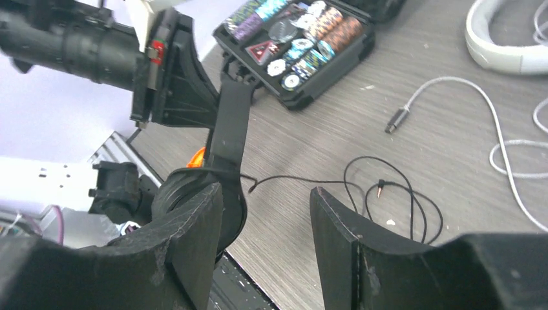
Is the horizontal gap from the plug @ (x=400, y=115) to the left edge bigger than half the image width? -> yes
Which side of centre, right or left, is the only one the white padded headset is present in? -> right
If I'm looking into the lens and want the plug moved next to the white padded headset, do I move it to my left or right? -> left
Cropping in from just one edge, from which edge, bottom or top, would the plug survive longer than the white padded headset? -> top
